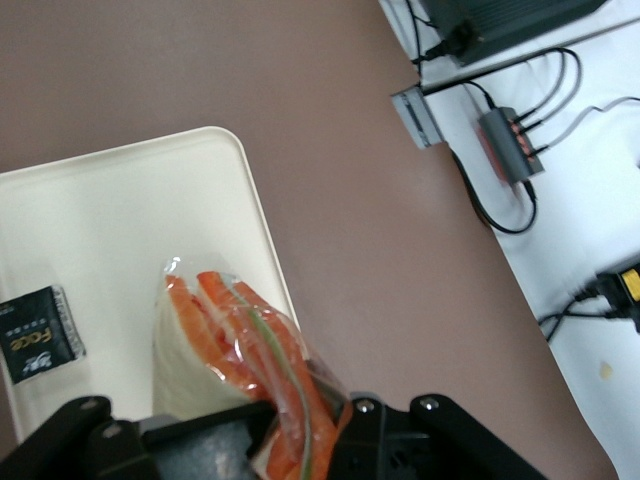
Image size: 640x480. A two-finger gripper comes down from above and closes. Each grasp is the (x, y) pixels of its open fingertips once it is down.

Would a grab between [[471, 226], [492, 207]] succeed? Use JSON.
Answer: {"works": true}

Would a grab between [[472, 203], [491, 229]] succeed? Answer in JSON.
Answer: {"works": false, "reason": "too_narrow"}

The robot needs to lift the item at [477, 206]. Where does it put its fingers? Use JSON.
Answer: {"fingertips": [[464, 209], [482, 194]]}

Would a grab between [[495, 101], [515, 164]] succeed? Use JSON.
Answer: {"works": false, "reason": "finger_hits_object"}

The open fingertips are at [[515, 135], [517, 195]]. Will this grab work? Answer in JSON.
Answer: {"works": false, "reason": "finger_hits_object"}

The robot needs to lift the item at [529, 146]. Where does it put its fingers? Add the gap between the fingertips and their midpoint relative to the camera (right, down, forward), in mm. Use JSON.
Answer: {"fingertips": [[486, 150], [534, 135]], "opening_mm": 75, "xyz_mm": [235, -124, 483]}

